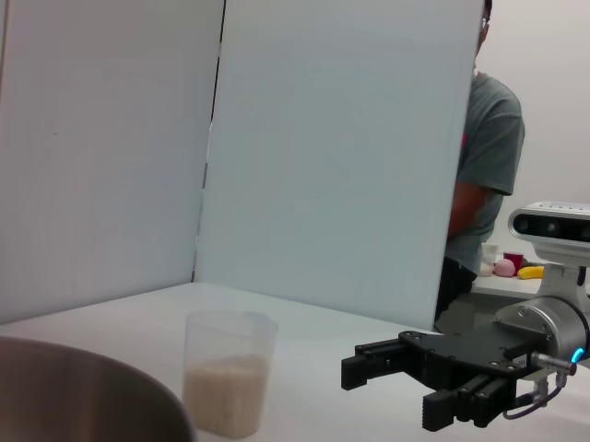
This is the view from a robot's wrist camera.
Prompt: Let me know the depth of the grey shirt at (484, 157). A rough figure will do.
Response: Approx. 966 millimeters

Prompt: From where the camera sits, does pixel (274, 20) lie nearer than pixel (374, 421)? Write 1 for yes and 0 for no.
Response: 0

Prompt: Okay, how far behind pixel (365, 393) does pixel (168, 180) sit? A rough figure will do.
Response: Approx. 323 millimeters

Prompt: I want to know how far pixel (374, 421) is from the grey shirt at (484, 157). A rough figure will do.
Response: Approx. 644 millimeters

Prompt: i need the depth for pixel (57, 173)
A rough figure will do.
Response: Approx. 633 millimeters

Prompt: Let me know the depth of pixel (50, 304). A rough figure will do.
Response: Approx. 651 millimeters

